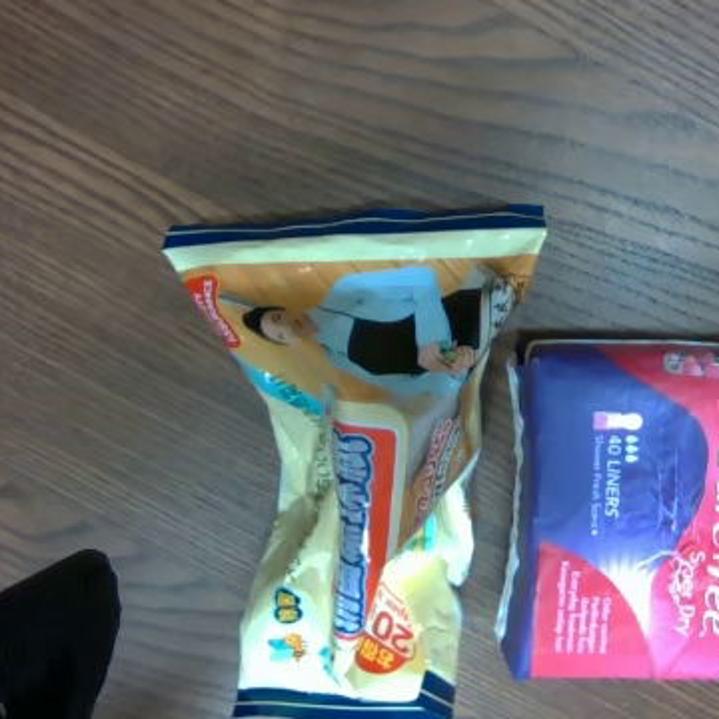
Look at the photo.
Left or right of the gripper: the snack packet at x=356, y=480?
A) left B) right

A

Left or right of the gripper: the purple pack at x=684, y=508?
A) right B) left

A

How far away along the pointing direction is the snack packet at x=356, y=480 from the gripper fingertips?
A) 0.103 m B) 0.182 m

A

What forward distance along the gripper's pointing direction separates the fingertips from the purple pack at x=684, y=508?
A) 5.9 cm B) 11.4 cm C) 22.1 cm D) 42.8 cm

B

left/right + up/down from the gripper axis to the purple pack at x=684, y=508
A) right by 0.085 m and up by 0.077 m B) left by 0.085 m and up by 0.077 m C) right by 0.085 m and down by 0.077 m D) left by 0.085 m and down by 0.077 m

C

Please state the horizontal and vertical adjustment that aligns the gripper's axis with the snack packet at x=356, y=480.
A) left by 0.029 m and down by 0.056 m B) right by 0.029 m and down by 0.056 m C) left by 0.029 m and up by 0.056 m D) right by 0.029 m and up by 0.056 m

A

